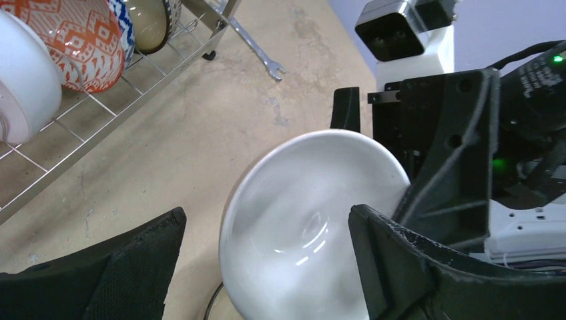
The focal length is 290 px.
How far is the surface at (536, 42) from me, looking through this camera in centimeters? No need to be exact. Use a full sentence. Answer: From where the picture was taken, the surface at (536, 42) is about 51 centimetres away.
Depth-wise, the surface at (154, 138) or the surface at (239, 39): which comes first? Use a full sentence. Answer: Of the surface at (154, 138) and the surface at (239, 39), the lower depth value goes to the surface at (154, 138).
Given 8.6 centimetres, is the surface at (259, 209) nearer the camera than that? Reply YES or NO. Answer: NO.
